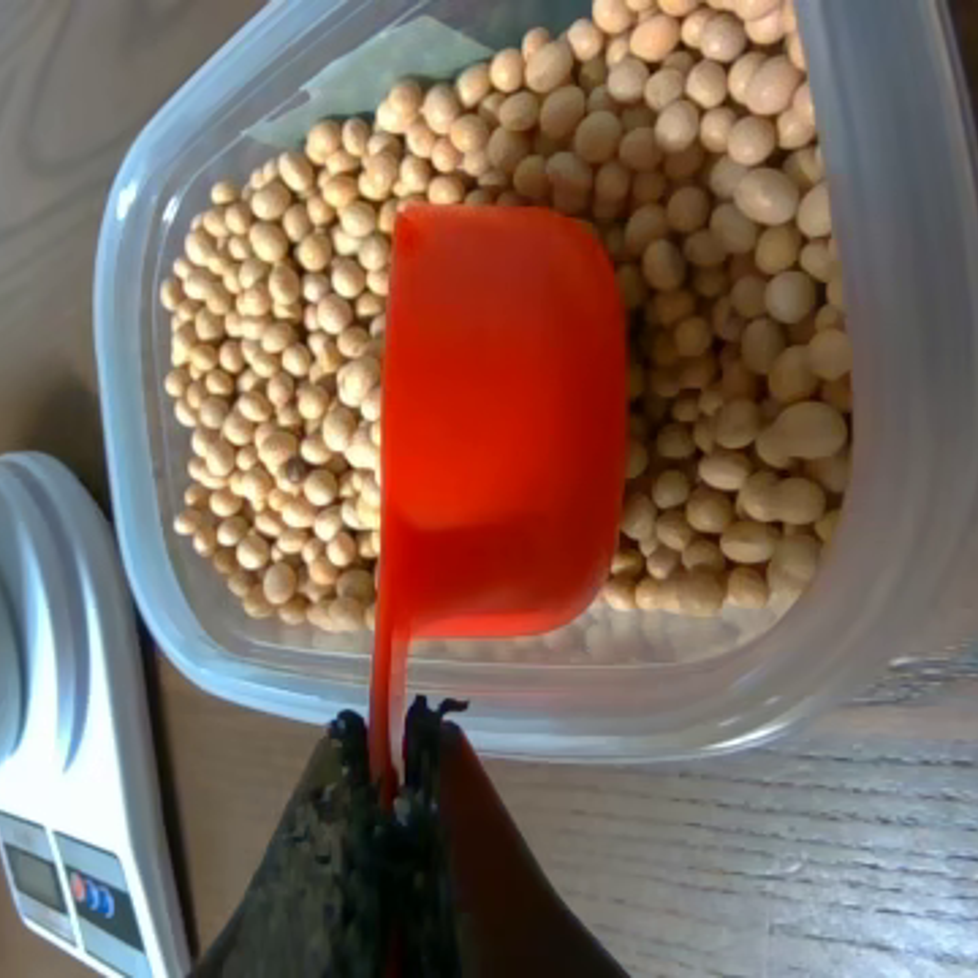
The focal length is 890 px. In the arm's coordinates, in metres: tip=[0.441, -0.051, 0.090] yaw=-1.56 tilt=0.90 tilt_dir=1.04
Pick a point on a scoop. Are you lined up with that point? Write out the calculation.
Scoop: at (503, 370)
Spot straight below the gripper: (548, 743)
Offset right in the image ≈ 0.004 m
Offset up in the image ≈ 0.048 m
Image right, in the arm's axes = (cos(yaw), sin(yaw)) = (cos(-1.56), sin(-1.56)) = (0.011, -1.000)
Image up, in the arm's axes = (-sin(yaw), cos(yaw)) = (1.000, 0.011)
Move = offset right × image right + offset up × image up = 0.004 × (0.011, -1.000) + 0.048 × (1.000, 0.011) = (0.048, -0.003) m
New position = tip + move = (0.441, -0.051) + (0.048, -0.003) = (0.489, -0.054) m
Distance to move = √(0.048² + (-0.003)²) = 0.048 m
Lined up (within 0.02 m)? 0.048 ≥ 0.02, so no
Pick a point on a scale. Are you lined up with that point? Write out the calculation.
Scale: at (14, 715)
Spot straight below the gripper: (548, 743)
Offset right in the image ≈ -0.267 m
Offset up in the image ≈ -0.058 m (measured parallel to the ground, though from here the point appears above the landing spot)
Image right, in the arm's axes = (cos(yaw), sin(yaw)) = (cos(-1.56), sin(-1.56)) = (0.011, -1.000)
Image up, in the arm's axes = (-sin(yaw), cos(yaw)) = (1.000, 0.011)
Move = offset right × image right + offset up × image up = -0.267 × (0.011, -1.000) + (-0.058) × (1.000, 0.011) = (-0.061, 0.266) m
New position = tip + move = (0.441, -0.051) + (-0.061, 0.266) = (0.380, 0.215) m
Distance to move = √((-0.061)² + 0.266²) = 0.273 m
Lined up (within 0.02 m)? 0.273 ≥ 0.02, so no
